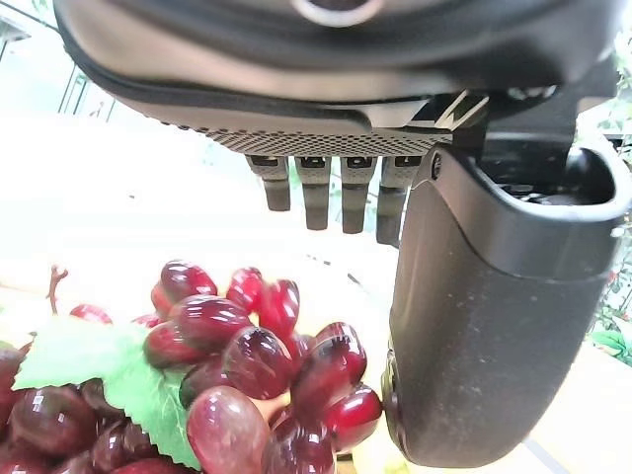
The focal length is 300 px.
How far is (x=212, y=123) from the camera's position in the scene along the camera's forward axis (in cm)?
6.6

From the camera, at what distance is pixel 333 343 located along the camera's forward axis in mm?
110

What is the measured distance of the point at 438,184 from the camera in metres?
0.07

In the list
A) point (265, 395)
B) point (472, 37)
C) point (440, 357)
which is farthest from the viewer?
point (265, 395)

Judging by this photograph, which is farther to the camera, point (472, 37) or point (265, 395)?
point (265, 395)

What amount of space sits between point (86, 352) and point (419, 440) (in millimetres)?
139

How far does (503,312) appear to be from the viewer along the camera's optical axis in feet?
0.19

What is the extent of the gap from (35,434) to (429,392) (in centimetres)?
15.2

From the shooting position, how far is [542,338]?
0.06m

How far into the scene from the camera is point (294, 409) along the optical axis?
10.2 centimetres

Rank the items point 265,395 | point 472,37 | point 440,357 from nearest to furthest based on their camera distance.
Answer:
point 472,37
point 440,357
point 265,395

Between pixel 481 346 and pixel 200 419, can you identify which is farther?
pixel 200 419

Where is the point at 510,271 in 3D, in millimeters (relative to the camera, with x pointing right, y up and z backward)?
(33, -4, -54)

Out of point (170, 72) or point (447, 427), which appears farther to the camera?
point (447, 427)

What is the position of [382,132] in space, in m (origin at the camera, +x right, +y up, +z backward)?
(0.013, 0.029, -0.076)

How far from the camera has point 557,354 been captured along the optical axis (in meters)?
0.06

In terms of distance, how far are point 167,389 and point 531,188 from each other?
0.461 ft

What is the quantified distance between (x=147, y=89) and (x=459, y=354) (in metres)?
0.08

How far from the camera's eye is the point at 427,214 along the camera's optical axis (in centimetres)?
7.0

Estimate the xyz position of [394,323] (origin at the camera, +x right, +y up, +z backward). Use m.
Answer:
(0.019, -0.022, -0.088)

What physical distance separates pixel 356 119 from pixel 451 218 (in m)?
0.03

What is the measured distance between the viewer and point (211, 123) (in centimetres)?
6.6

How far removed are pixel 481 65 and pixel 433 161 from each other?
2.1 centimetres
